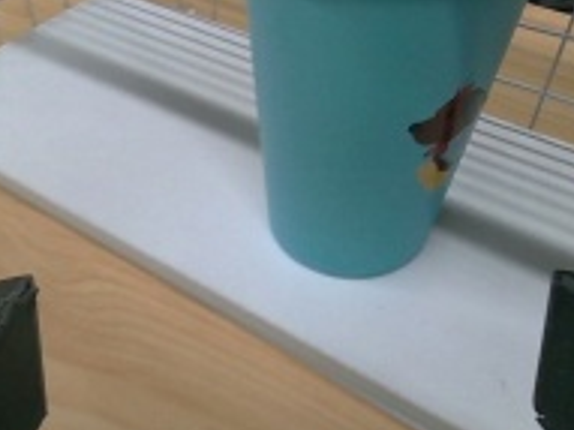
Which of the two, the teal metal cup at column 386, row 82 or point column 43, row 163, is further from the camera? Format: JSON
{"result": "point column 43, row 163"}
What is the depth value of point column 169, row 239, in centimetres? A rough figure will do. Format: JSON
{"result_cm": 25}
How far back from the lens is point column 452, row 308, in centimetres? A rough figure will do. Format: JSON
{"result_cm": 23}
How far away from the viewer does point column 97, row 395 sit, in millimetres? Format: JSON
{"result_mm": 214}
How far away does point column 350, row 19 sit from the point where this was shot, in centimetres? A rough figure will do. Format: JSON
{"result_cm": 16}
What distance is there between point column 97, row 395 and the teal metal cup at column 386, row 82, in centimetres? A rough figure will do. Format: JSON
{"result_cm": 14}
